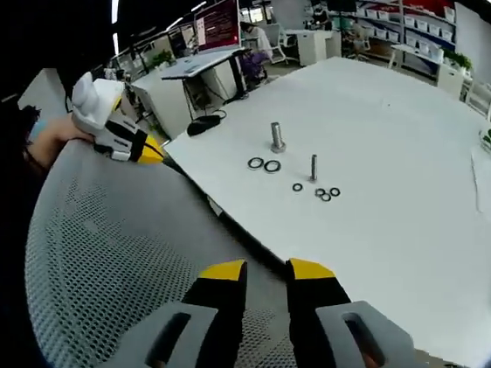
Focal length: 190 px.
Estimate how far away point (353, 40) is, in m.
2.818
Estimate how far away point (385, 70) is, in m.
0.710
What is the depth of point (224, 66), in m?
2.086
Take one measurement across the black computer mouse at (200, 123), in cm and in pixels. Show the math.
Physical size ≈ 11.1 cm
Opposite edges: (186, 131), (219, 115)
Apparent size = √((219 - 186)² + (131 - 115)²) = 37 px
